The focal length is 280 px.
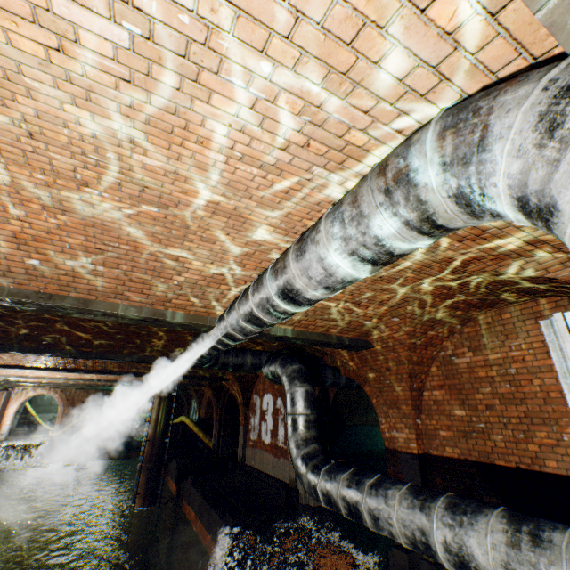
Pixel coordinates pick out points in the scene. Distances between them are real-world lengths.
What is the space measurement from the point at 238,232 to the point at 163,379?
577 inches

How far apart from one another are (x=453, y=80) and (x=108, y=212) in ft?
9.27

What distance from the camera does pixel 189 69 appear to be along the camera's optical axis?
143cm

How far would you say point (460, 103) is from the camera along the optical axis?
1.36 meters

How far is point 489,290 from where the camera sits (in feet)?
14.3

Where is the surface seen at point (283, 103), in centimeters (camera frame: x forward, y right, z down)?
(157, -1, -100)

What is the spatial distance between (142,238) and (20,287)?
1956 mm

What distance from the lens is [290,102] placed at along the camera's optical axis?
1.56 meters

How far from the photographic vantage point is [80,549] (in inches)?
715

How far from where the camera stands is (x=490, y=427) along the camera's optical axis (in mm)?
4832

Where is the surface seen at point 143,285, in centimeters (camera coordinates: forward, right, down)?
(380, -188, 1)

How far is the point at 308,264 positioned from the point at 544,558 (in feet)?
8.99

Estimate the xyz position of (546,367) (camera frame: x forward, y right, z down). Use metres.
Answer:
(4.33, 3.97, 1.25)

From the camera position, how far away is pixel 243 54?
4.37 feet

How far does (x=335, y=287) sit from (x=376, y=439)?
18.1m

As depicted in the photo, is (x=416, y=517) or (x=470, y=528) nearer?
(x=470, y=528)

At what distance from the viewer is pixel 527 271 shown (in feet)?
11.2

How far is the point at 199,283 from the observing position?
3.88 meters

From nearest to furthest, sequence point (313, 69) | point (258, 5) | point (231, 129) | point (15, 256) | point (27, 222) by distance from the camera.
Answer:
point (258, 5)
point (313, 69)
point (231, 129)
point (27, 222)
point (15, 256)

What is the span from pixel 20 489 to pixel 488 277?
3275 cm

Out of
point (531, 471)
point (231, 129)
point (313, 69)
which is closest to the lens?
point (313, 69)

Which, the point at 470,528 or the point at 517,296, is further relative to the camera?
the point at 517,296

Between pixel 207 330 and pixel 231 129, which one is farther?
pixel 207 330
